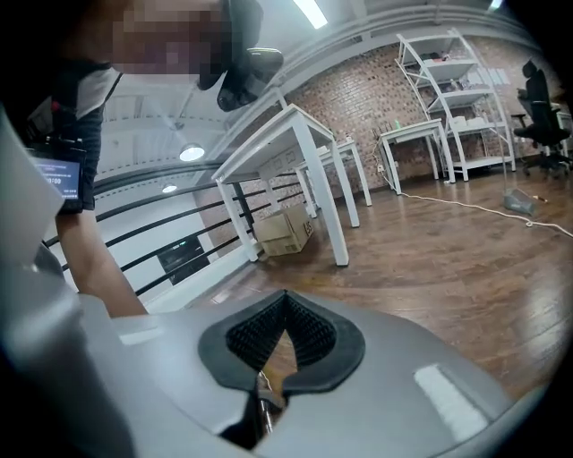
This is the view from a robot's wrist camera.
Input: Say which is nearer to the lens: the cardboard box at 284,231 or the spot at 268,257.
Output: the cardboard box at 284,231
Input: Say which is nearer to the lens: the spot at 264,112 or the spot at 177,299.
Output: the spot at 177,299
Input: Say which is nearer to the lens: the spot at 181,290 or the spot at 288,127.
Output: the spot at 288,127
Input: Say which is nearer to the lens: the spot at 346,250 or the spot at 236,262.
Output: the spot at 346,250
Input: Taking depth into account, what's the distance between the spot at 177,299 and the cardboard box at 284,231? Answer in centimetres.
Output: 83.6cm
